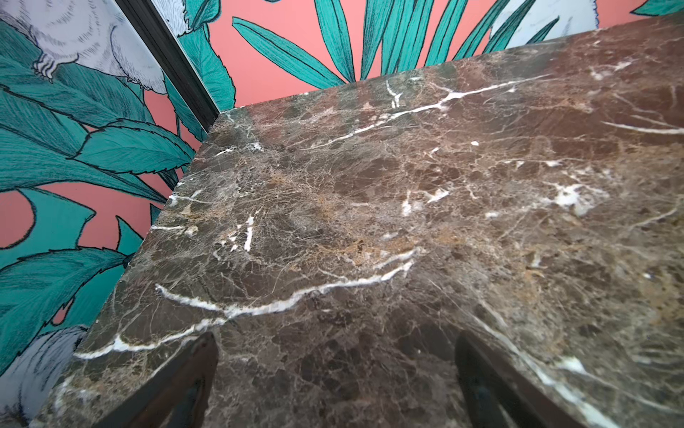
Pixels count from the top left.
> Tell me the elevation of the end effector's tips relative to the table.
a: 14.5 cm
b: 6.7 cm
b
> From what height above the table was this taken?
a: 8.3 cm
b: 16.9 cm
b
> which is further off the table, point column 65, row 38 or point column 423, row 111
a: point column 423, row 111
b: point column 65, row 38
b
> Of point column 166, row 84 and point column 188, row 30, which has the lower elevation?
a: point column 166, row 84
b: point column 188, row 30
a
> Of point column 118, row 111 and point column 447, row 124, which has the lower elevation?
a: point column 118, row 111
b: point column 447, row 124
b
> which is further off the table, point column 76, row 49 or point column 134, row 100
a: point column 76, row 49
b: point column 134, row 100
a
